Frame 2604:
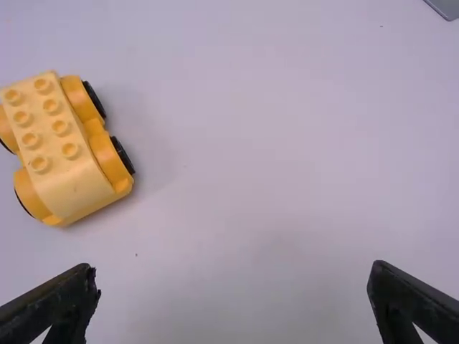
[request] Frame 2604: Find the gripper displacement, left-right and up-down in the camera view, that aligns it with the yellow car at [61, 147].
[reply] Just 8.9 cm to the left and 2.2 cm up.
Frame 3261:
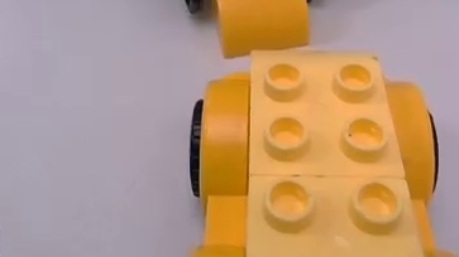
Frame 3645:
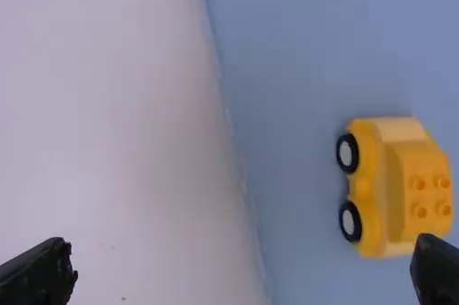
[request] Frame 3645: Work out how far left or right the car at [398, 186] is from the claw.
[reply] 9.5 cm to the right.
